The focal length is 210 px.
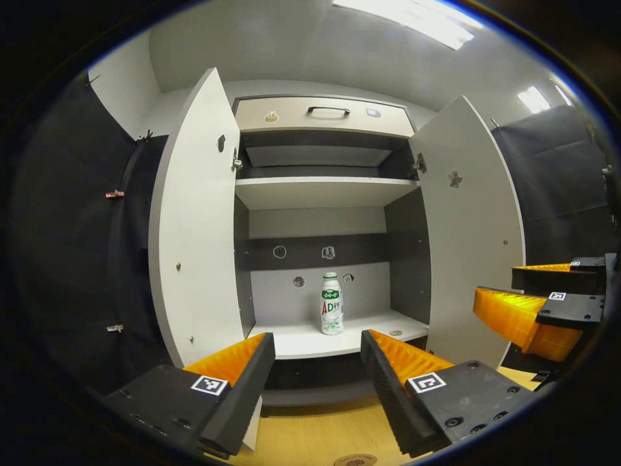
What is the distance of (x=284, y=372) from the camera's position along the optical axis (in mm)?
551

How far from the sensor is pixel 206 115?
0.796ft

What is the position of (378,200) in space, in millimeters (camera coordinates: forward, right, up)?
(659, 226, 125)

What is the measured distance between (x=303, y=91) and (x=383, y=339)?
2219 millimetres

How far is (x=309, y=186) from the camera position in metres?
0.509

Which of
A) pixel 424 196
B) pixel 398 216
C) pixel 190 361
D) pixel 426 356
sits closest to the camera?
pixel 426 356

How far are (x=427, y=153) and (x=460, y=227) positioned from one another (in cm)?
23.6

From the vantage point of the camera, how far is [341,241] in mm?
704

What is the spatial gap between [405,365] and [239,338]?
1.283 feet

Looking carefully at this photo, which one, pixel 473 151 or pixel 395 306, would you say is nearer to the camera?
pixel 473 151

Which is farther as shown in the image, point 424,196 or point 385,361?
point 424,196

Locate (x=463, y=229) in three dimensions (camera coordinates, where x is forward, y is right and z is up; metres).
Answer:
(0.346, 0.319, 0.009)

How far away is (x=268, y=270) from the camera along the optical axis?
0.670 m

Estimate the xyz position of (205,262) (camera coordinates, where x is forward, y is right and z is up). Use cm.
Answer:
(27.3, -15.4, -4.9)

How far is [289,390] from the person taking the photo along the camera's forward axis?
43.8 centimetres

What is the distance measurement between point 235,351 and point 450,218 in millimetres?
472

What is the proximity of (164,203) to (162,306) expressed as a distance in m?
0.115

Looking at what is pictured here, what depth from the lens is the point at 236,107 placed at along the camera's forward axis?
485 mm

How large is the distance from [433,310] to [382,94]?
2.413 m

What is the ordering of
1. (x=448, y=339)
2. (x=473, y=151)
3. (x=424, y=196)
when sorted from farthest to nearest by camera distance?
(x=424, y=196) → (x=448, y=339) → (x=473, y=151)

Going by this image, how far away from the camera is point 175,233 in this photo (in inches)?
7.60

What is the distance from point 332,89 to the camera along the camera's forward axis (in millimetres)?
1619
